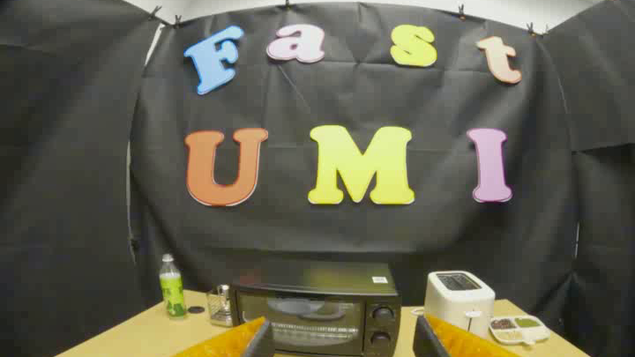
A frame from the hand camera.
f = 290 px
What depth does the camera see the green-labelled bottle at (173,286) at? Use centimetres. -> 64.1
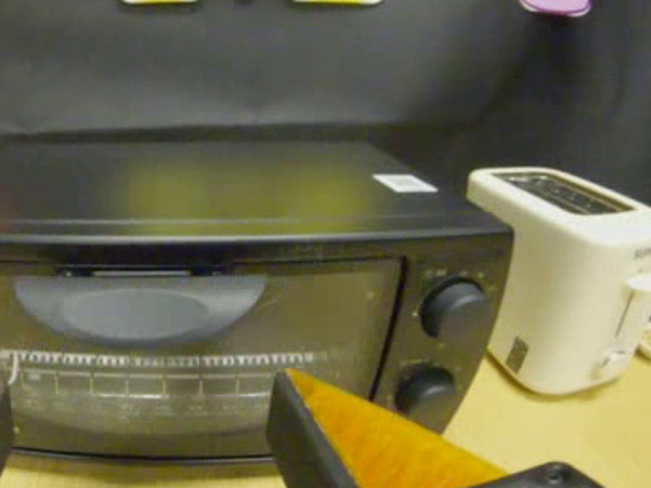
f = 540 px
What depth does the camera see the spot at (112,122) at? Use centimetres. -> 56.6
